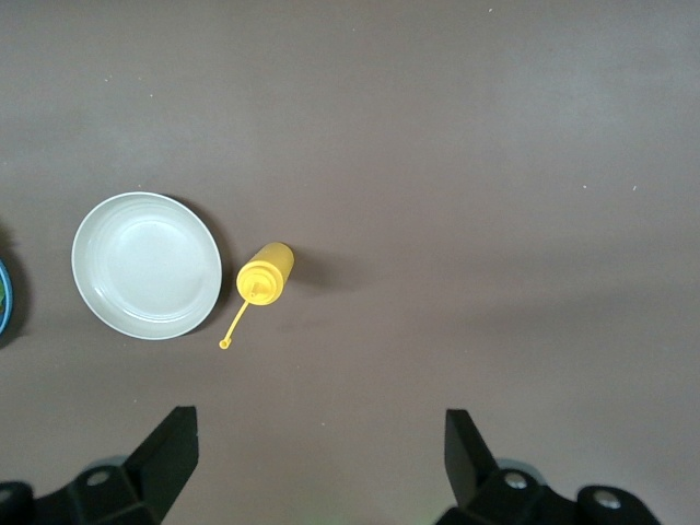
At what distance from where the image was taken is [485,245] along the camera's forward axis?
1.859ft

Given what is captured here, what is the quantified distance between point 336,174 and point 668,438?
0.622 meters

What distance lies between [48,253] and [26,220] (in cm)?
5.1

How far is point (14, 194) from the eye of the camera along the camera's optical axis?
22.02 inches

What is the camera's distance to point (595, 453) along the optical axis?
0.630 meters

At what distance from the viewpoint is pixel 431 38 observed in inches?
20.31

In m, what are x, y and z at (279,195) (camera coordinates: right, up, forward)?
(-0.096, 0.090, 0.555)

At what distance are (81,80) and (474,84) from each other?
0.494 metres

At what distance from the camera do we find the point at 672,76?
1.711 feet

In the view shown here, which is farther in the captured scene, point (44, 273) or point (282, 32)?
point (44, 273)

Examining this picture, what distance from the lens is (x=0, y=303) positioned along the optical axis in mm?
568

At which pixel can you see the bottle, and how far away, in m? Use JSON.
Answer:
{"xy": [264, 277], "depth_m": 0.422}

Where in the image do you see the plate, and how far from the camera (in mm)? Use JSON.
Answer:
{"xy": [146, 266], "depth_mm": 571}

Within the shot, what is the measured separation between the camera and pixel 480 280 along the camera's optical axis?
57.6 centimetres

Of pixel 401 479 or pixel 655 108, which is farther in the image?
pixel 401 479

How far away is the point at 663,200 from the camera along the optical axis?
0.552 m

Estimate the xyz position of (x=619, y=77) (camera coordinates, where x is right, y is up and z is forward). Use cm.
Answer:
(33.3, 23.4, 52.3)

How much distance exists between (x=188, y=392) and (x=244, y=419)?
0.091 metres
